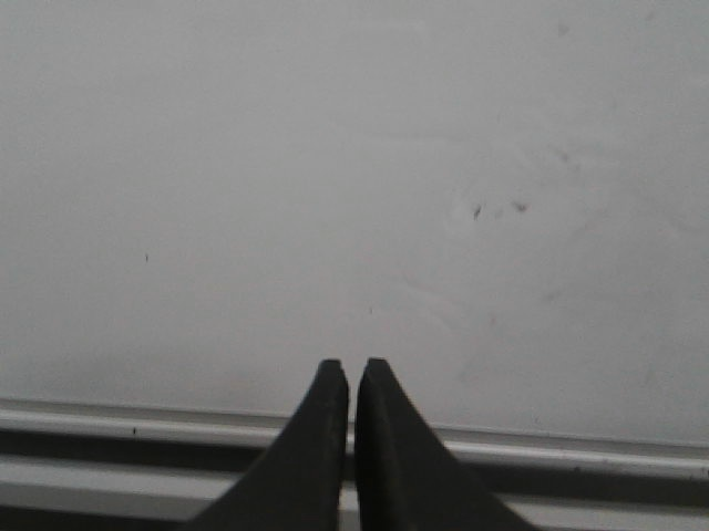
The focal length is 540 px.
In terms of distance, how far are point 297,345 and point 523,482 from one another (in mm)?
142

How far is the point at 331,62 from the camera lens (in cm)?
22.3

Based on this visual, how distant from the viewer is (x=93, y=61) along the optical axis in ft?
0.755

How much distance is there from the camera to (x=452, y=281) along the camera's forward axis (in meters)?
0.249

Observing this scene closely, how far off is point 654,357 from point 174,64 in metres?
0.249

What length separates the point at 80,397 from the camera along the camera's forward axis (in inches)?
11.34

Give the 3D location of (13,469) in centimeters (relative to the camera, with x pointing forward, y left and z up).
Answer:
(30.9, 19.2, -12.7)

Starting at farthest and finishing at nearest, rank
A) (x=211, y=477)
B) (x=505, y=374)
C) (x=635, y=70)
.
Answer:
(x=211, y=477)
(x=505, y=374)
(x=635, y=70)

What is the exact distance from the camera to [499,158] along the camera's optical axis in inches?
9.01

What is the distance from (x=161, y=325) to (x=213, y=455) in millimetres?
83

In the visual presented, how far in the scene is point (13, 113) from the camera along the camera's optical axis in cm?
24.0

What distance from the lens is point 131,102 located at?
0.235m

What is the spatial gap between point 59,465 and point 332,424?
0.968 ft

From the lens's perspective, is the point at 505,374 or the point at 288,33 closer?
the point at 288,33

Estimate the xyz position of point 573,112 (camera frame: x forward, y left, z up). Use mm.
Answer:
(220, -87, 53)

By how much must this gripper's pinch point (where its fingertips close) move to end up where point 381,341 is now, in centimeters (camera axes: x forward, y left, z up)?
(14.7, -1.3, -1.4)

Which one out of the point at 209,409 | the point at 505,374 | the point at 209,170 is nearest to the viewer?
the point at 209,170

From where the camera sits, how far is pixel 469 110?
224 millimetres

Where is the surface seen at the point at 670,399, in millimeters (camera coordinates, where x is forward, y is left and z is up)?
(262, -150, -74)

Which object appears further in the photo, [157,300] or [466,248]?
[157,300]

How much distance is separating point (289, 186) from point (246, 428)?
0.430 feet

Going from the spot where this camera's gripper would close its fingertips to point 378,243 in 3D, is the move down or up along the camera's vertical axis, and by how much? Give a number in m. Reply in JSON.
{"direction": "up", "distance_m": 0.033}

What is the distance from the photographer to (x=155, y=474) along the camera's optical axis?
0.308 m

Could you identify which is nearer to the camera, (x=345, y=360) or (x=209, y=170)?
(x=209, y=170)

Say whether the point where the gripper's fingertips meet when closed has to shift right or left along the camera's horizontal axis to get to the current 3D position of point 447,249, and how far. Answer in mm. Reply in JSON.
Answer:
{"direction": "right", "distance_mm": 41}

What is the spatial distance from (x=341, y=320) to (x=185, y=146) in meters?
0.106

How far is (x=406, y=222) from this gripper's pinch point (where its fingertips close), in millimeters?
134
